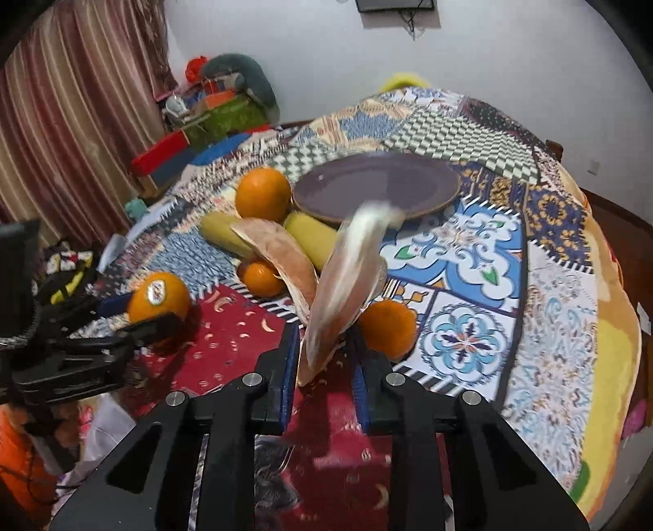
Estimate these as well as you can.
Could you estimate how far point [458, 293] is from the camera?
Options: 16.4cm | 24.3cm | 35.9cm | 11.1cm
16.4cm
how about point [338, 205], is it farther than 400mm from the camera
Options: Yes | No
No
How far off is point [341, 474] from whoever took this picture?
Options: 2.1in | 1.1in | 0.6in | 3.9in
3.9in
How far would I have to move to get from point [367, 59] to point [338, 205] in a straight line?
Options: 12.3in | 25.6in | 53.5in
53.5in
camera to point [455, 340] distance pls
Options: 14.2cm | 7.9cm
14.2cm
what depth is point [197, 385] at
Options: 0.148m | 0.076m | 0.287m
0.148m
